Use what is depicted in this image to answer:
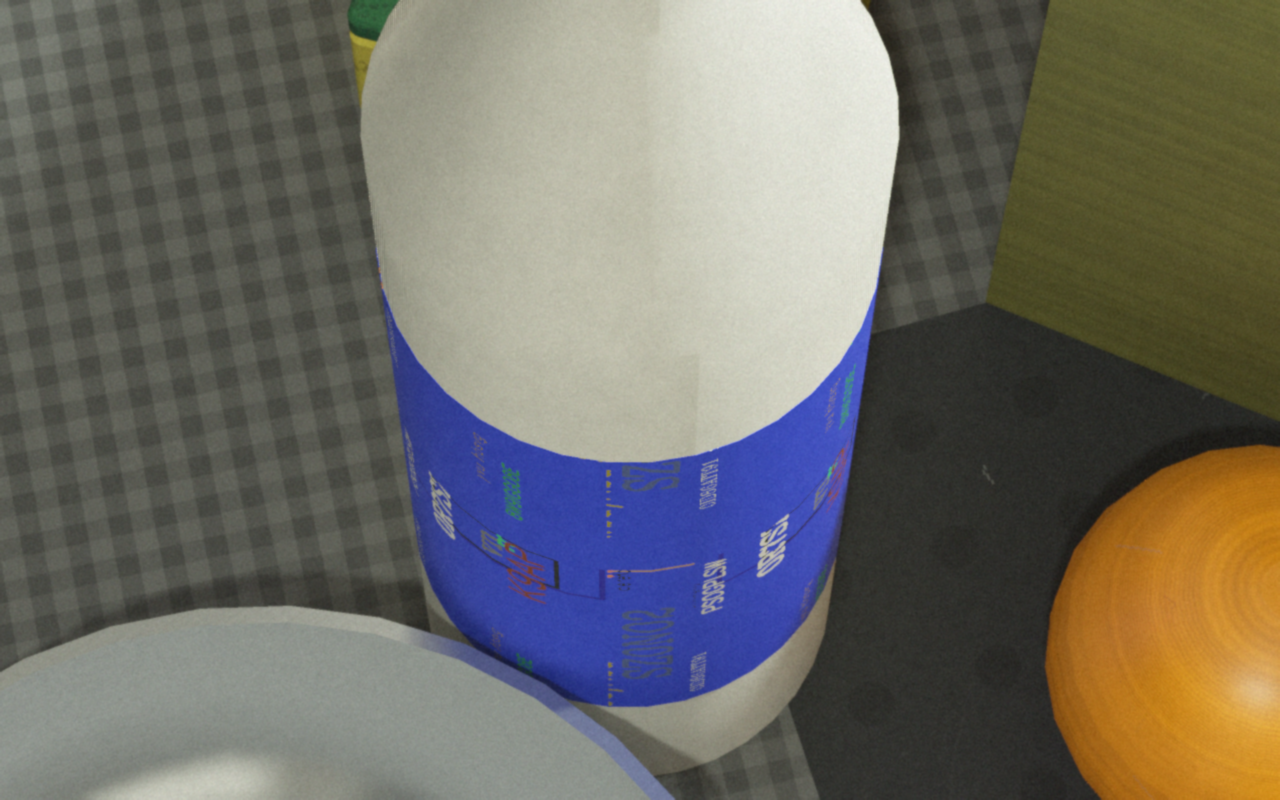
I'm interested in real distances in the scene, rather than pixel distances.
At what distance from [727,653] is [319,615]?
0.231 ft

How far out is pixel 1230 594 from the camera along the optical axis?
0.610 m

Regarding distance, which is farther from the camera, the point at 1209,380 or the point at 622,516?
the point at 1209,380

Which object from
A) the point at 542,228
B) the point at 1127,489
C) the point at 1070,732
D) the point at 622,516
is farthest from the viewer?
the point at 1127,489

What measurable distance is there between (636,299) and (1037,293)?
0.716 feet

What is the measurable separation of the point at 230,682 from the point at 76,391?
0.090 metres

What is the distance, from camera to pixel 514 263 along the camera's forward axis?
19.32 inches

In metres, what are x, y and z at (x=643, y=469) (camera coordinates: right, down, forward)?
(0.001, 0.010, 0.533)

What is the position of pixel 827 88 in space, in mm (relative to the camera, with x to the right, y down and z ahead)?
(25, -42, 488)

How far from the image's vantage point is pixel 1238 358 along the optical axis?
0.682 meters

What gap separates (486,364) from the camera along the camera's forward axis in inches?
20.21

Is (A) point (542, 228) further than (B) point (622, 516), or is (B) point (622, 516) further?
(B) point (622, 516)

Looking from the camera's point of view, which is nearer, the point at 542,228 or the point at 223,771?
the point at 542,228

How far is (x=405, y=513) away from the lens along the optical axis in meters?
0.689

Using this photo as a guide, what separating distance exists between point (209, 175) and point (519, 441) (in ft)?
0.669

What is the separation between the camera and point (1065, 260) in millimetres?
678

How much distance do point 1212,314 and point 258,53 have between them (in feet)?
0.651

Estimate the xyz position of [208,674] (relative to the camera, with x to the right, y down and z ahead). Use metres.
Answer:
(-0.075, 0.048, 0.633)

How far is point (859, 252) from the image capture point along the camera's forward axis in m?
0.508

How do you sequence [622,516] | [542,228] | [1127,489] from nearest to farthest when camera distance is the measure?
[542,228] < [622,516] < [1127,489]

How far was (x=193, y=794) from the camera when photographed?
0.646 meters

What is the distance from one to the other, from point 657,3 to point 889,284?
0.857 feet

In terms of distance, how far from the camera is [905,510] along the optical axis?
690 mm
